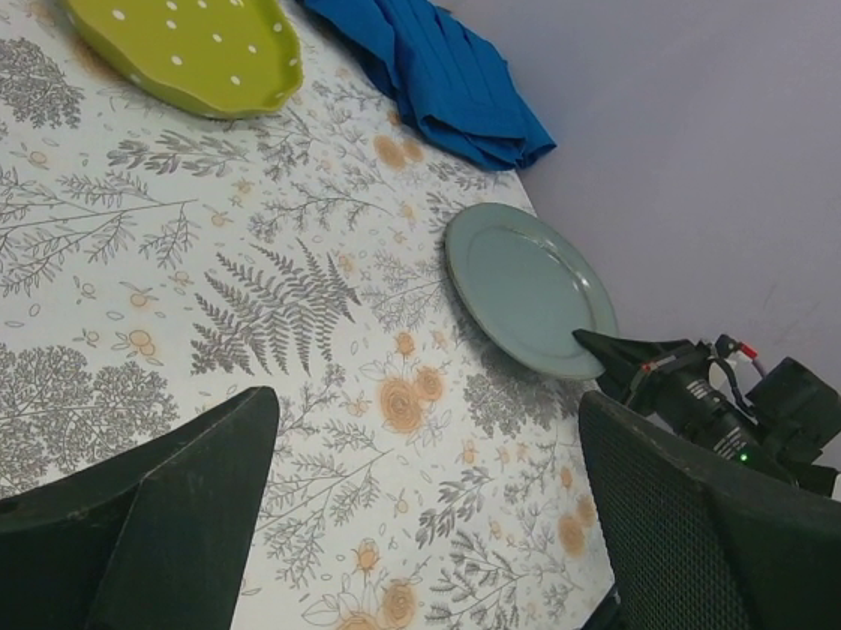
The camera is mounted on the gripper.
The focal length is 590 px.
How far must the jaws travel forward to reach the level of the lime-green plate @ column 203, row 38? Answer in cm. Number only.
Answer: 37.5
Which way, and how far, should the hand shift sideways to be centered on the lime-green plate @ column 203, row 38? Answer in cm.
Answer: left by 17.4
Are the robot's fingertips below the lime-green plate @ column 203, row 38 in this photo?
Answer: yes
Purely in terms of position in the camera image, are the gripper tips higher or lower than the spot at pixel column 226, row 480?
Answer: higher
